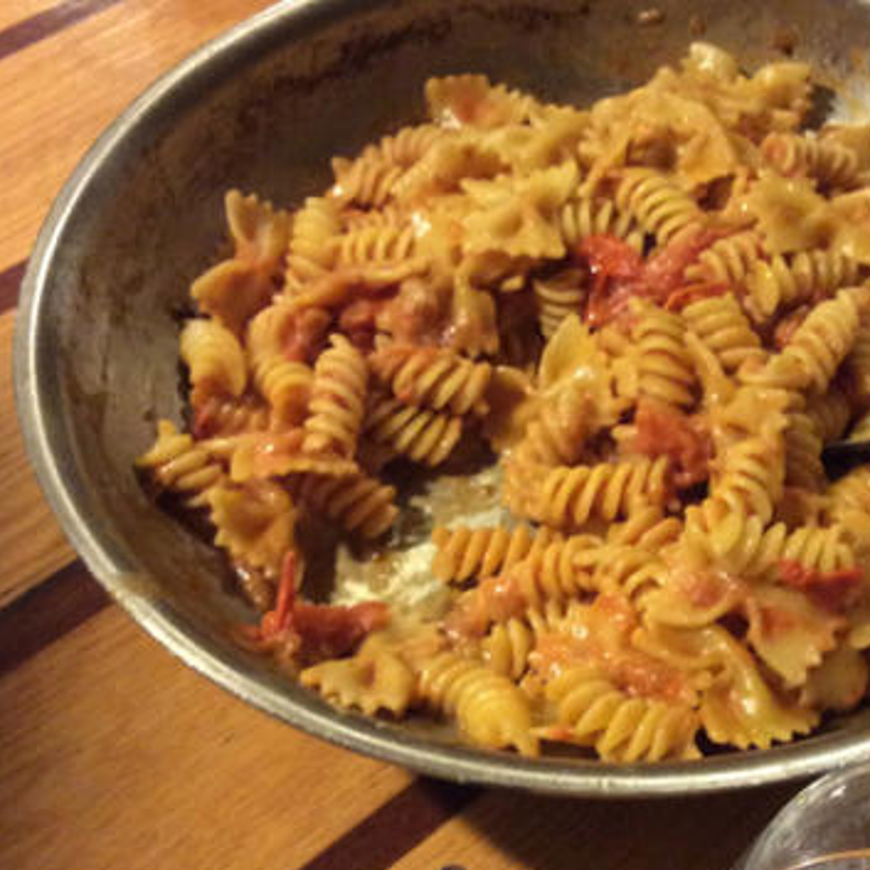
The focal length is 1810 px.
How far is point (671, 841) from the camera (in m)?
0.423
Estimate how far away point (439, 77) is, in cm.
54.0
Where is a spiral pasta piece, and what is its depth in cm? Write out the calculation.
Position in the image: (619, 720)
Edge pixels: (545, 691), (698, 752)
Size in the image = sqrt((698 - 545)^2 + (752 - 691)^2) = 165 px
Physical size: about 3.7 cm
Depth = focal length * physical size / size in the image = 1810 * 3.7 / 165 = 40.6 cm
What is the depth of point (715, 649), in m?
0.419
